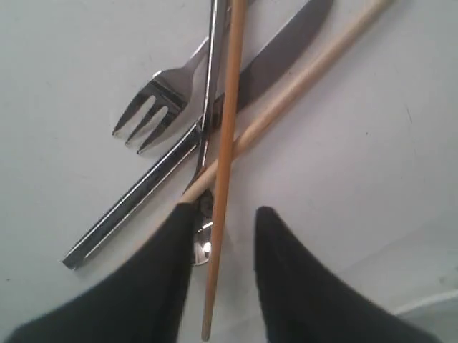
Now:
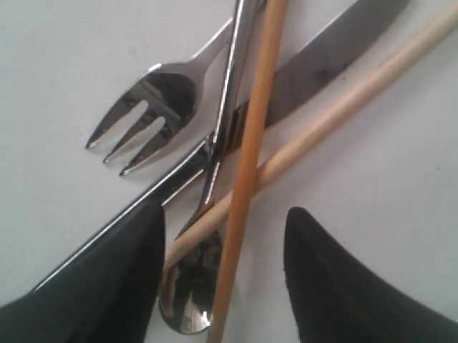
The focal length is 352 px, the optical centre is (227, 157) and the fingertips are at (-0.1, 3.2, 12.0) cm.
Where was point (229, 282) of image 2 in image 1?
[220, 231]
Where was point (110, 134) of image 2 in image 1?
[129, 123]
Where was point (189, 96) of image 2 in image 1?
[183, 91]
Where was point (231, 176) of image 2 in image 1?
[216, 148]
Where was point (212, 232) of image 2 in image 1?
[206, 189]
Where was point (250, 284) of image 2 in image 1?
[236, 229]
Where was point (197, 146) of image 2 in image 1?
[191, 128]
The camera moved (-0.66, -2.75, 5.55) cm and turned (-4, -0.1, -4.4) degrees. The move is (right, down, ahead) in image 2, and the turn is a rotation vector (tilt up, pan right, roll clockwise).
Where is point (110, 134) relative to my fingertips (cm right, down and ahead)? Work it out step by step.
Match in image 1: (129, 123)
Lens distortion: small
Corrected for the turn = (129, 123) rotated by (4, 0.1, 4.4) degrees = (133, 91)
Shift in y = 91 - 134 = -43 px
Pixels from centre = 91 - 157 = -66 px
Depth = (focal length · move down - pixels from centre · move ahead) / shift = (352 · (-2.75) - (-66) · 5.55) / (-43) = (-968 - (-366.3)) / (-43) = -601.7 / (-43) = 14.0 cm
Right of the camera = (x - centre x) · depth / focal length = (110 - 227) · 14.0 / 352 = -4.7 cm
Down from the camera = (y - centre y) · depth / focal length = (134 - 157) · 14.0 / 352 = -0.9 cm
From the fingertips = (right, down, depth) - fingertips = (-4.7, -0.9, 14.0) - (-0.1, 3.2, 12.0) = (-4.6, -4.1, 2.0) cm
Is that point where the fingertips would close? no
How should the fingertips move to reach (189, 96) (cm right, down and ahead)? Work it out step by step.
Match in image 1: (183, 91)
Lens distortion: small
Corrected for the turn = (183, 91) rotated by (4, 0.1, 4.4) degrees = (189, 62)
Shift in y = 62 - 96 = -34 px
Pixels from centre = 62 - 157 = -95 px
Depth = (focal length · move down - pixels from centre · move ahead) / shift = (352 · (-2.75) - (-95) · 5.55) / (-34) = (-968 - (-527.25)) / (-34) = -440.75 / (-34) = 13.0 cm
Right of the camera = (x - centre x) · depth / focal length = (189 - 227) · 13.0 / 352 = -1.4 cm
Down from the camera = (y - centre y) · depth / focal length = (96 - 157) · 13.0 / 352 = -2.3 cm
From the fingertips = (right, down, depth) - fingertips = (-1.4, -2.3, 13.0) - (-0.1, 3.2, 12.0) = (-1.3, -5.5, 1.0) cm
Is that point where the fingertips would close? no
